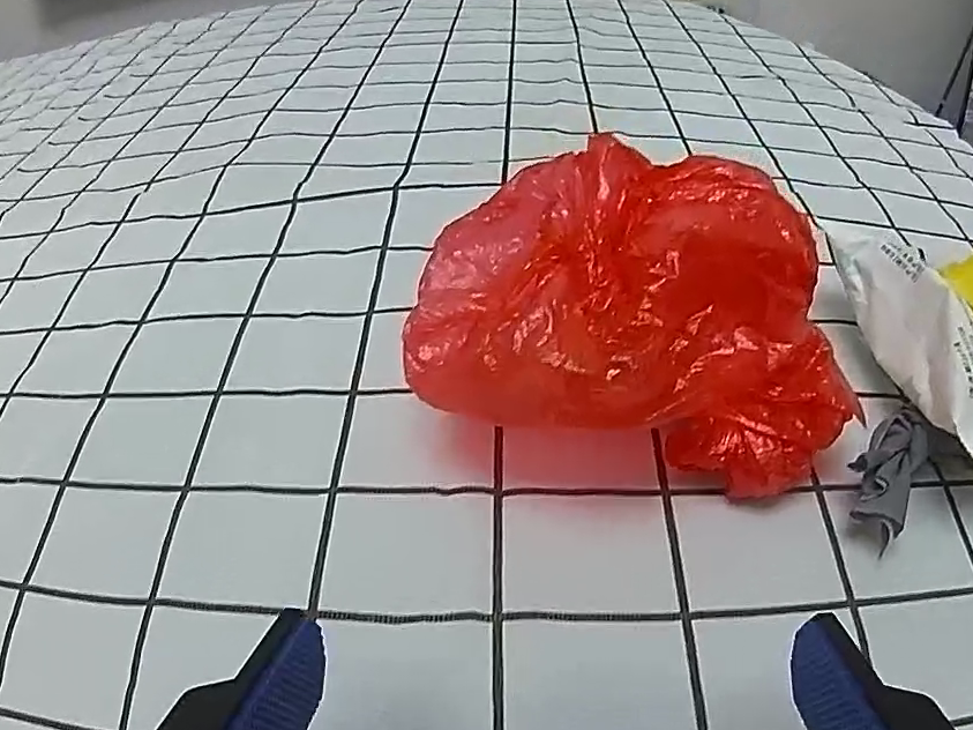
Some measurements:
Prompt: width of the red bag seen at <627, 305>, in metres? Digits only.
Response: 0.112

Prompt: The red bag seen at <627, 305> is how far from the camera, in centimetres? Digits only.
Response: 15.7

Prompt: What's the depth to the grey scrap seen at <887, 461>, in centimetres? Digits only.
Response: 18.9

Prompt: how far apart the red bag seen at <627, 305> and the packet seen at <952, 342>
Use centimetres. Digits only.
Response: 10.2

